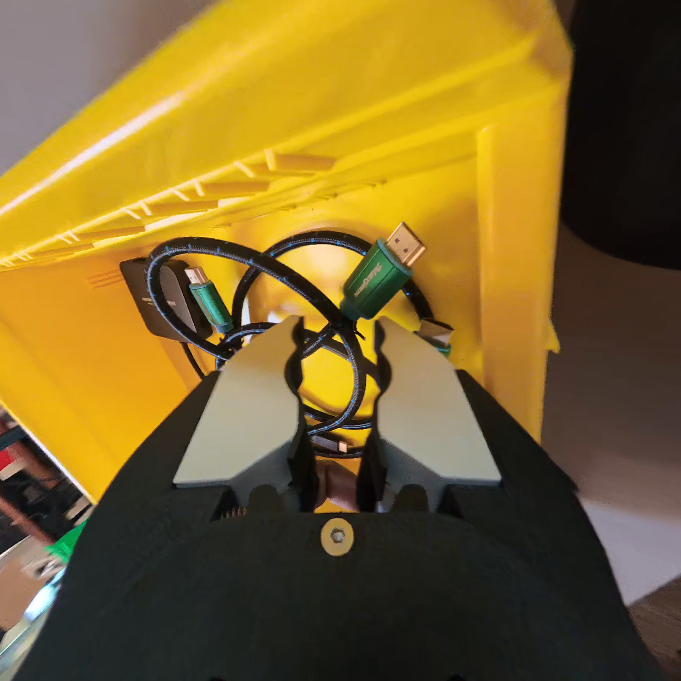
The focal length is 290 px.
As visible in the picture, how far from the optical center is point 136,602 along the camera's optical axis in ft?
0.139

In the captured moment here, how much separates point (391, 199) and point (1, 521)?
11.706 feet

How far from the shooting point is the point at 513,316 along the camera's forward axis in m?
0.078

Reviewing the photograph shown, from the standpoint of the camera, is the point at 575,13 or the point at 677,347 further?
the point at 677,347

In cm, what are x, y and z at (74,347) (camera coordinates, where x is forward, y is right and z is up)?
(20.7, -19.3, -0.5)

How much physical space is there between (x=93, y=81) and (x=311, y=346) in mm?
194

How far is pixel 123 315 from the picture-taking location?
0.752 feet

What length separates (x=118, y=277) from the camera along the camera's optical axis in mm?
221

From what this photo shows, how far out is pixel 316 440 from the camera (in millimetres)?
221

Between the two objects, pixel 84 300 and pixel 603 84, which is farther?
pixel 84 300

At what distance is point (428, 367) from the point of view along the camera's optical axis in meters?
0.094

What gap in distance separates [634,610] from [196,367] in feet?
6.374

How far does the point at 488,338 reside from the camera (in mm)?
85

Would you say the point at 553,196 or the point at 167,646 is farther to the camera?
the point at 553,196

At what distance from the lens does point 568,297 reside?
0.114 metres

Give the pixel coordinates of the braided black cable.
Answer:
(347,354)

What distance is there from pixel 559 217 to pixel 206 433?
0.445ft

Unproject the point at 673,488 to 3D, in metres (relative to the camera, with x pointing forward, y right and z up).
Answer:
(0.132, 0.154, -0.068)

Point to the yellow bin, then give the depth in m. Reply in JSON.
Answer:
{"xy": [331, 111], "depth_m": 0.046}
